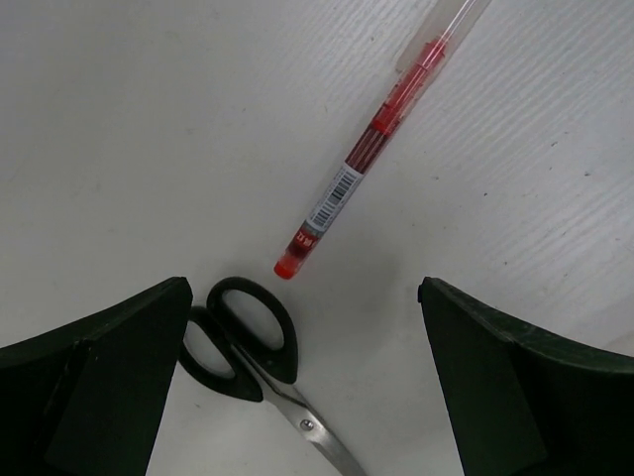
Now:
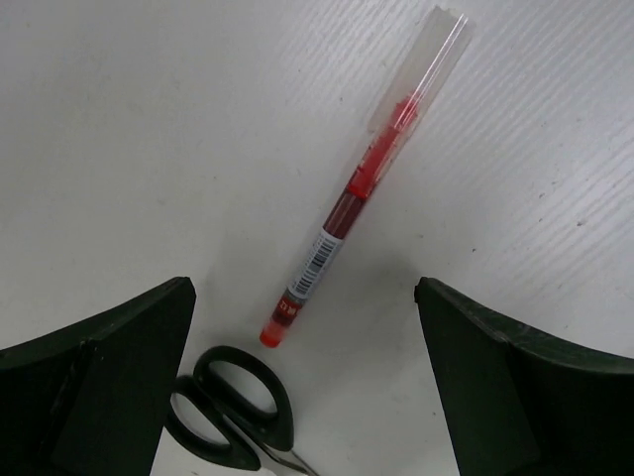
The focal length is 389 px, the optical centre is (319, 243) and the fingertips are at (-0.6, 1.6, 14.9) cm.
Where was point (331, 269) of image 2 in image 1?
[348, 204]
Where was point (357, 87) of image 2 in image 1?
[388, 27]
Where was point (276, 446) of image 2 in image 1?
[280, 378]
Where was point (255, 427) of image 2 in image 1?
[261, 359]
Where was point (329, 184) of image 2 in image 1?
[353, 122]
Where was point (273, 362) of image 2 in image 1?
[285, 295]
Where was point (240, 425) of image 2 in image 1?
[246, 356]
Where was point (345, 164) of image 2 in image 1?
[370, 102]
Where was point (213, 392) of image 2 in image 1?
[224, 321]
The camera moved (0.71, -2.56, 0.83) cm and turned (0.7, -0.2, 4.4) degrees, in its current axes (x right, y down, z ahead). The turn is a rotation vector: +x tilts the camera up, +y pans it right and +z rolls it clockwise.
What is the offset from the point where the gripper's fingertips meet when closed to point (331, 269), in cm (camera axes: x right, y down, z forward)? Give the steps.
Same point in image 1: (348, 204)
Lens distortion: small
Without the rotation = (348, 204) rotated by (-0.7, 0.2, -4.4) degrees = (346, 207)
Disparity in y = 207 - 269 = -62 px
Pixels from centre = 207 - 243 = -36 px
Depth = (focal length × move down - pixels from centre × move ahead) / disparity = (389 × (-2.56) - (-36) × 0.83) / (-62) = (-995.84 - (-29.88)) / (-62) = -965.96 / (-62) = 15.6 cm
Right of the camera = (x - centre x) × depth / focal length = (331 - 319) × 15.6 / 389 = 0.5 cm
Down from the camera = (y - centre y) × depth / focal length = (269 - 243) × 15.6 / 389 = 1.0 cm
Offset = (right, down, depth) - fingertips = (0.5, 1.0, 15.6) - (-0.6, 1.6, 14.9) = (1.1, -0.6, 0.7) cm
Between the fingers? maybe
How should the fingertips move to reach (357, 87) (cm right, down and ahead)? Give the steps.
Same point in image 1: (388, 27)
Lens distortion: small
Without the rotation = (388, 27) rotated by (-0.7, 0.2, -4.4) degrees = (372, 28)
Disparity in y = 28 - 87 = -59 px
Pixels from centre = 28 - 243 = -215 px
Depth = (focal length × move down - pixels from centre × move ahead) / disparity = (389 × (-2.56) - (-215) × 0.83) / (-59) = (-995.84 - (-178.45)) / (-59) = -817.39 / (-59) = 13.9 cm
Right of the camera = (x - centre x) × depth / focal length = (357 - 319) × 13.9 / 389 = 1.4 cm
Down from the camera = (y - centre y) × depth / focal length = (87 - 243) × 13.9 / 389 = -5.6 cm
Offset = (right, down, depth) - fingertips = (1.4, -5.6, 13.9) - (-0.6, 1.6, 14.9) = (2.0, -7.2, -1.0) cm
Between the fingers? no
